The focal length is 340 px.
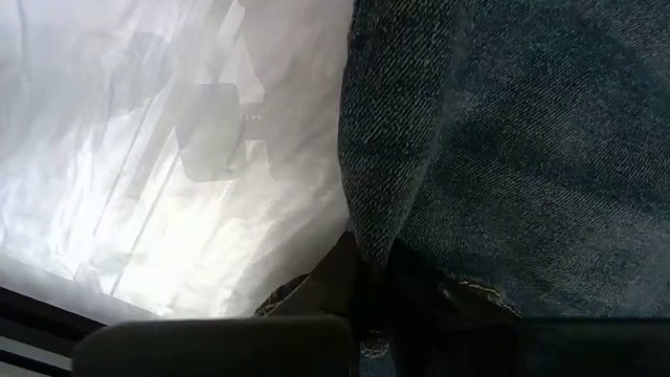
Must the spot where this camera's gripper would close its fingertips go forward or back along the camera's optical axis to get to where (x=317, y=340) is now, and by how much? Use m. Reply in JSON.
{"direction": "back", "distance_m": 0.074}

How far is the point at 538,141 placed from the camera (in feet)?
0.345

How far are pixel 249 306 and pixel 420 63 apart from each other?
0.380 feet

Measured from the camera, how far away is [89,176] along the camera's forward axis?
0.379 feet

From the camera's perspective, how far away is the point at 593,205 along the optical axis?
112 mm

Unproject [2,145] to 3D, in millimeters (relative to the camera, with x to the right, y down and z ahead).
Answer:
(-109, -16, 110)

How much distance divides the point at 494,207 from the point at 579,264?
0.040 meters

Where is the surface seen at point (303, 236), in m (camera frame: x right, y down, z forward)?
(-0.014, 0.016, 0.132)

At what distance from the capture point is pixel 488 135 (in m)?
0.105

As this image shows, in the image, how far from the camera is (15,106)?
4.15 inches

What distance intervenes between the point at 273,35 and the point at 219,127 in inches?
1.36

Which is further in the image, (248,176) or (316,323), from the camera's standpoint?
(248,176)

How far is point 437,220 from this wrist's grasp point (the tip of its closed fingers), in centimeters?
2.5

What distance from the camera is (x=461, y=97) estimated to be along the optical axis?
101 millimetres

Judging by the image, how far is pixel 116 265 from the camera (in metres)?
0.130

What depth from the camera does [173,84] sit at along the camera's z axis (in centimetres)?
10.7

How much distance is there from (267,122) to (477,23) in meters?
0.070

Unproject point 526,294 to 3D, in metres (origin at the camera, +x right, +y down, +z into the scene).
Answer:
(0.068, 0.036, 0.121)

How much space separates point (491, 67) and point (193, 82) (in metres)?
0.091

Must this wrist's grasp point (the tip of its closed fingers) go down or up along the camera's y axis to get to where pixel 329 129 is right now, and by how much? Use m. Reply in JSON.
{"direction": "up", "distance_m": 0.041}

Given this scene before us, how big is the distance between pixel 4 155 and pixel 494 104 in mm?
158

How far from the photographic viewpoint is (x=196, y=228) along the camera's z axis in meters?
0.127

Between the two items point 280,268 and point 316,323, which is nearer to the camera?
point 316,323

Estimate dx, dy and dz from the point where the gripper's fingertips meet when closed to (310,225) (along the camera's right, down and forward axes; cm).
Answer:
(-2.1, -0.7, 2.1)
